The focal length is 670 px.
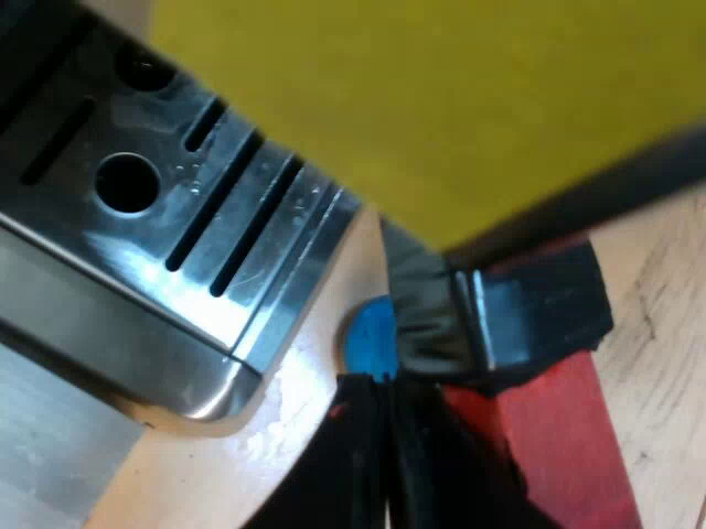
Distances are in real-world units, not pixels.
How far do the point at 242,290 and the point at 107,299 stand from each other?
4.0cm

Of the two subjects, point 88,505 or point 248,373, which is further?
point 248,373

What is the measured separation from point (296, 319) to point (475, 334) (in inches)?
5.34

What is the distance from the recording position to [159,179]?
0.688 feet

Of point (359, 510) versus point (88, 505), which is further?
point (88, 505)

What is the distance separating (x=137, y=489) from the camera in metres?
0.243

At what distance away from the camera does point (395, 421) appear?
9.8 cm

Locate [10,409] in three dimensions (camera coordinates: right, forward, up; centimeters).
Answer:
(-9.8, 18.7, -3.6)

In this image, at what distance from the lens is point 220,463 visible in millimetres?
256

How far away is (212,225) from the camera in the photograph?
8.42 inches

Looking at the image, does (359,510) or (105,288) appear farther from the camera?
(105,288)

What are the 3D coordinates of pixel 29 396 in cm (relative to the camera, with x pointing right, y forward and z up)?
(-9.4, 19.0, -3.2)

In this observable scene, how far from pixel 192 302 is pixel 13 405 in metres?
0.056

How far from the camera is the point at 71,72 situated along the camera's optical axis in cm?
20.5

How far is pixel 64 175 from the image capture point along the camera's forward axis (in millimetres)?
199

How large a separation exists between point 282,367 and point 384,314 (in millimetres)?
47

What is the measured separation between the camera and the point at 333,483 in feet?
0.270
